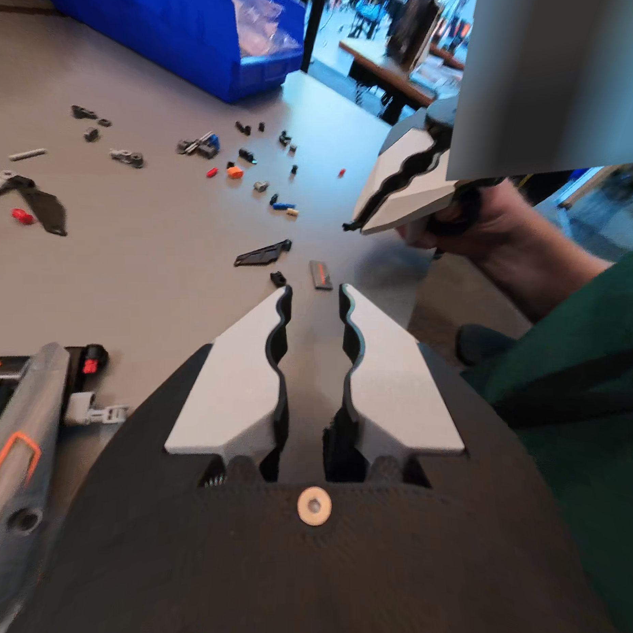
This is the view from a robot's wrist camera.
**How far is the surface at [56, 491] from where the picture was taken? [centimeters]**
approximately 12.0cm

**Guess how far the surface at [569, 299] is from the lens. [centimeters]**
approximately 20.7cm

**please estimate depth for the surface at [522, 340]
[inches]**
approximately 8.6in

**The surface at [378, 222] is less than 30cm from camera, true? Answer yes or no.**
yes

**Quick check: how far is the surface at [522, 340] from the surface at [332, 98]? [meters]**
approximately 0.572m

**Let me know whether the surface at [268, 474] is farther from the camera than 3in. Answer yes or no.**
yes

